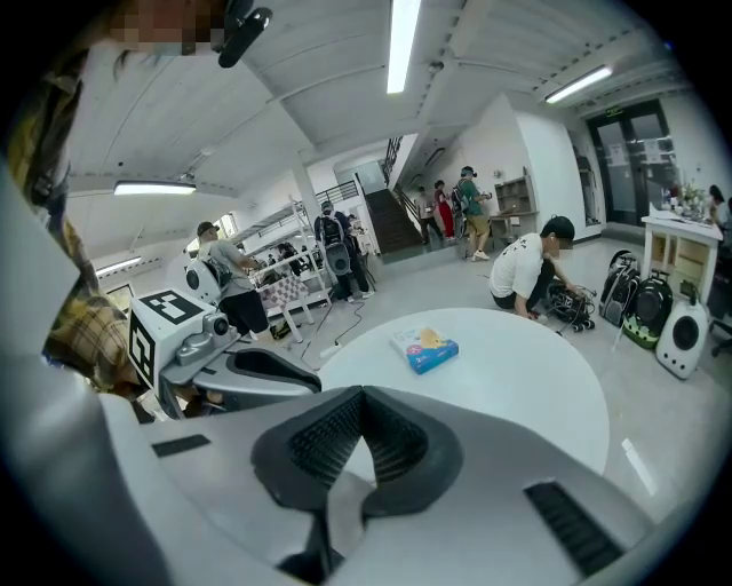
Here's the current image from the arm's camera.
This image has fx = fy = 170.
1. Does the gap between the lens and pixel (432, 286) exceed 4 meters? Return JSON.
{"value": false}
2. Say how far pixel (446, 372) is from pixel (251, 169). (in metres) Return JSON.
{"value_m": 3.91}
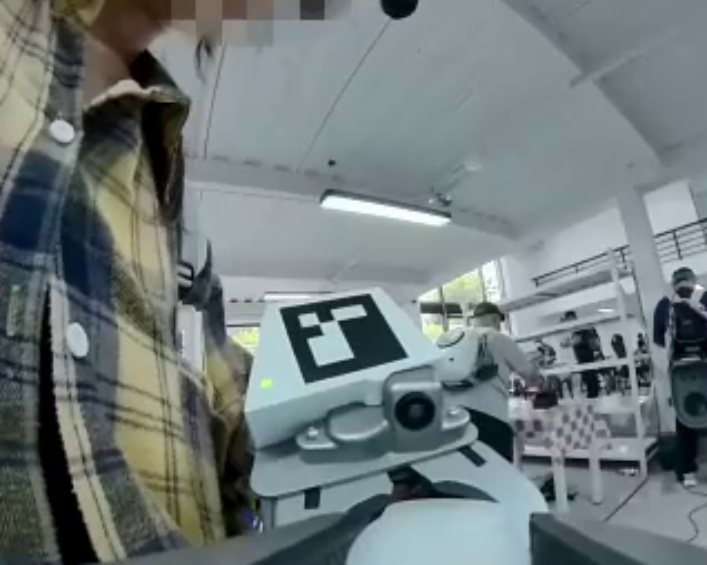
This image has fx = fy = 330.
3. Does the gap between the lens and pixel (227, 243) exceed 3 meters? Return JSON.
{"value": true}
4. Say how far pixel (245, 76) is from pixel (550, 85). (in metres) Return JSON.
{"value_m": 1.84}
